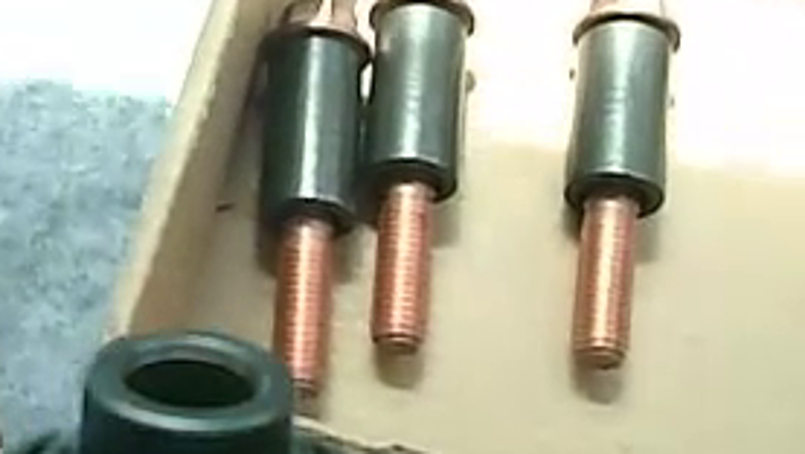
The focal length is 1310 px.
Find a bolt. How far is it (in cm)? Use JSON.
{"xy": [623, 36], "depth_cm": 24.9}
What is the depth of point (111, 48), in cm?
26.3
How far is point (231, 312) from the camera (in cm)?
23.7
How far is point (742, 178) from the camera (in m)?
0.257
